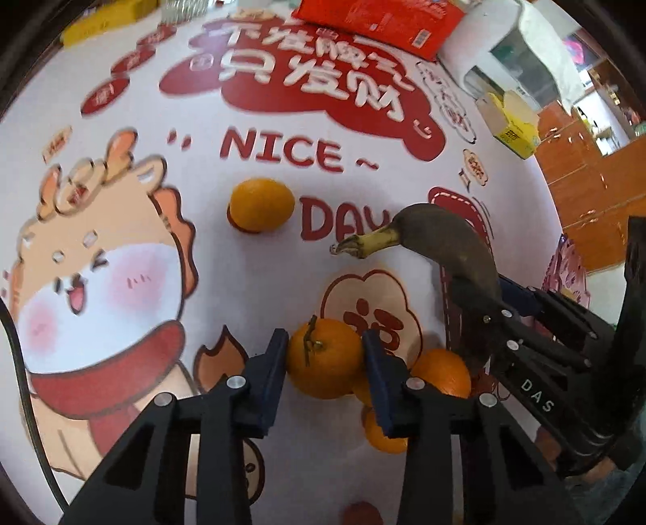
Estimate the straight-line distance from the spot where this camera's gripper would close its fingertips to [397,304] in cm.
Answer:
6.6

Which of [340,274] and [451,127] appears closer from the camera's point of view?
[340,274]

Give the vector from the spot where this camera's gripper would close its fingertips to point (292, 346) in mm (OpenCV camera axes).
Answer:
(-13, -2, -23)

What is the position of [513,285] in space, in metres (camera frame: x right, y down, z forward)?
(0.135, 0.008, 0.137)

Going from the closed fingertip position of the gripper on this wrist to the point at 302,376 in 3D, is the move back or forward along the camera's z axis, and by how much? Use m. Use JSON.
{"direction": "back", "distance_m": 0.028}

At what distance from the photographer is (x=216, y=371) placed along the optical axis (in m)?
0.120

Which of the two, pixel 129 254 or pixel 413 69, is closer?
pixel 129 254

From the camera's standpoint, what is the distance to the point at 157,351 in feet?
0.363

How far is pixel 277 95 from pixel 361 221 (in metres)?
0.138

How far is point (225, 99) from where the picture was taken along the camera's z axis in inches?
6.22

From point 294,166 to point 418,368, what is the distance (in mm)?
159

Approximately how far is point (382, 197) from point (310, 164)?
0.061 metres

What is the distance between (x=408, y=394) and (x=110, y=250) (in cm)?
17.0

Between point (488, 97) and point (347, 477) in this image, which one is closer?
point (347, 477)

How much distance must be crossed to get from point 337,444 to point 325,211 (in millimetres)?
155

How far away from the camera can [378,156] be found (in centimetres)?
19.3

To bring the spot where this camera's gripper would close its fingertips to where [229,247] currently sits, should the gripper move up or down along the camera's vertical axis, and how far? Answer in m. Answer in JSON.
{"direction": "up", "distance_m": 0.050}

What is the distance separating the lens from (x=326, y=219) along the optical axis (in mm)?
162

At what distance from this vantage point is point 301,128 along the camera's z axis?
17.4 centimetres

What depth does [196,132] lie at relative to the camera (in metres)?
0.144

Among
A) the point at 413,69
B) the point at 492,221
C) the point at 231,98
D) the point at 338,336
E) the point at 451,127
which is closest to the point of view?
the point at 338,336

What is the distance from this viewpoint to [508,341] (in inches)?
3.59

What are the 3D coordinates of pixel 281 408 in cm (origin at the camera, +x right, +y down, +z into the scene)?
(-2.3, 7.7, 12.7)

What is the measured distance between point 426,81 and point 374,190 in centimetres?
29.4

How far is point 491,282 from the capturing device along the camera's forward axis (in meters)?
0.136

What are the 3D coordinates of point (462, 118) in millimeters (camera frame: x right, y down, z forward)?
(220, -244, 286)

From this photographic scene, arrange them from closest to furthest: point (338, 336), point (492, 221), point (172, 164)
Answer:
1. point (338, 336)
2. point (172, 164)
3. point (492, 221)
